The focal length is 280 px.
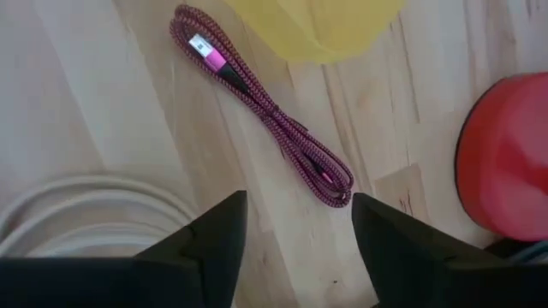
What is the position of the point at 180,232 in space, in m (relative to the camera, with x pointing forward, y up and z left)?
(0.071, -0.019, 0.024)

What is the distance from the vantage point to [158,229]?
183 millimetres

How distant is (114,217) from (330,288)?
168 mm

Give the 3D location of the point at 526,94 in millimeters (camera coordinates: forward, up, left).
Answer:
(220, 49, -199)

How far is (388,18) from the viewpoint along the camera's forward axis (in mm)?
145

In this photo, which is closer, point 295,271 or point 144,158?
point 144,158

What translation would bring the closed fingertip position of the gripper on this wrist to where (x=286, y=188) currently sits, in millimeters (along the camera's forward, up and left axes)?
(93, -5, 2)

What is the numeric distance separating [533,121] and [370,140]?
0.136 m

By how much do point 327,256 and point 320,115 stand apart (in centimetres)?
10.9

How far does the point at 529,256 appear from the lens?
0.806ft

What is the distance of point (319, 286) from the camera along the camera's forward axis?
0.722 feet

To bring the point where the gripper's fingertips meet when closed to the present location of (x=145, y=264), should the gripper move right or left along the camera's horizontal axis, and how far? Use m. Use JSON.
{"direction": "left", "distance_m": 0.028}

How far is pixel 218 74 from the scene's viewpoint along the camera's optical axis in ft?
0.568

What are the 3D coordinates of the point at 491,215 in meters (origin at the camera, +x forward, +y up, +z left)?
(0.230, -0.049, -0.180)

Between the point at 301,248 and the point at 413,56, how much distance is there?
0.171m

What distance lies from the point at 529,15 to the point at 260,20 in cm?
23.8

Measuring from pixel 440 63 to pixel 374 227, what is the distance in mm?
195

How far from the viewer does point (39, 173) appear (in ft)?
0.531

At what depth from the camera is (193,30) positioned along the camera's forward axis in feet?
0.547

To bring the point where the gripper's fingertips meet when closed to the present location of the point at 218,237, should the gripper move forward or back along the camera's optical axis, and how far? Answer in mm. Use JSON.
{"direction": "back", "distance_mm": 39}

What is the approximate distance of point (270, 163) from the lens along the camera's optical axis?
0.646 ft

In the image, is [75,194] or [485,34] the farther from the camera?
[485,34]

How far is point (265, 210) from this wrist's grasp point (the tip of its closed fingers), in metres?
0.095

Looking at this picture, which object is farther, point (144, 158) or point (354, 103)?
point (354, 103)

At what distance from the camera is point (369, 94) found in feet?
0.689
